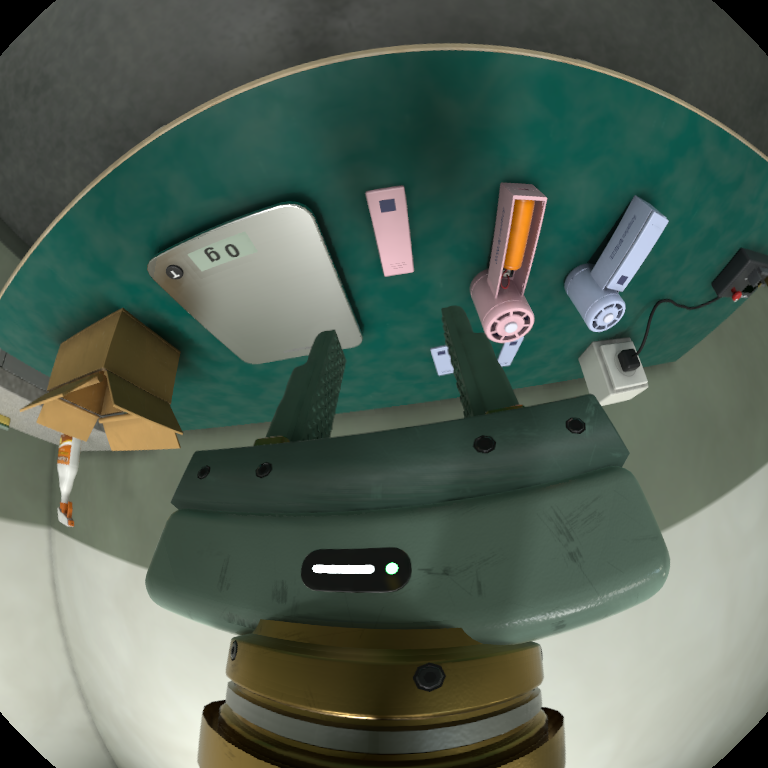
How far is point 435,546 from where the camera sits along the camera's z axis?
4.4 cm

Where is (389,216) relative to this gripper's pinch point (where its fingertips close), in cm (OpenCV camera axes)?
(0.1, -11.0, 6.9)

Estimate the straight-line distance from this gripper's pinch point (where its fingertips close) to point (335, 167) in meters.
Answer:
0.137

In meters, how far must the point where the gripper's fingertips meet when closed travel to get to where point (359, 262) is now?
0.153

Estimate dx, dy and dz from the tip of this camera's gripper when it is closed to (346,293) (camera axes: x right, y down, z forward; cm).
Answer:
(-4.3, -7.2, 16.1)

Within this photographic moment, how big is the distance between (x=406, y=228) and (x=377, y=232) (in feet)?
0.081

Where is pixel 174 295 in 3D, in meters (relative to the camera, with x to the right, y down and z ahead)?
(-0.209, -0.088, 0.245)

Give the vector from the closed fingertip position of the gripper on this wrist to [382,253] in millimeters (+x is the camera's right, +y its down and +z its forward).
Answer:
(-5, -94, 108)

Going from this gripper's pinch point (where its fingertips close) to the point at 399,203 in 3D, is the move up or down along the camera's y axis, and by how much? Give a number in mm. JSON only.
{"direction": "up", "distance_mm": 116}

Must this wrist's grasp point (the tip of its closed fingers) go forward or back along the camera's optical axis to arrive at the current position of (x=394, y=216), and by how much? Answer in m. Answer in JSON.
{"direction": "forward", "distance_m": 0.069}

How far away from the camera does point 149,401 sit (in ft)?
0.938

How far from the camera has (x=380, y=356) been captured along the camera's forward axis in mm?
451

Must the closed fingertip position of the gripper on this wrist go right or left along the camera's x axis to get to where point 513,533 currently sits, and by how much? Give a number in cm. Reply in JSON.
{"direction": "right", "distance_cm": 1.7}

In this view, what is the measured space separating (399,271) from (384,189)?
0.095 meters

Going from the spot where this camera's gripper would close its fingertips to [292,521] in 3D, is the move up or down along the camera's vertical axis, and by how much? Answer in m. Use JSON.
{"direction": "down", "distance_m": 0.051}

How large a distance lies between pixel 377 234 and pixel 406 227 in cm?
2.5

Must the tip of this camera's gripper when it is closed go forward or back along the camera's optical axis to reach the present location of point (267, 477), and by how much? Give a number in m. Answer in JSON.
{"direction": "back", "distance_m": 0.086}

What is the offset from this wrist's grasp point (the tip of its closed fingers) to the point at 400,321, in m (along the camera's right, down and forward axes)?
(0.017, -0.053, 0.220)

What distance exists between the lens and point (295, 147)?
156 millimetres

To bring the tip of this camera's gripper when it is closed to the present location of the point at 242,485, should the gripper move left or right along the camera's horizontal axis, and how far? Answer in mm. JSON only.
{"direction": "left", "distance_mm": 37}
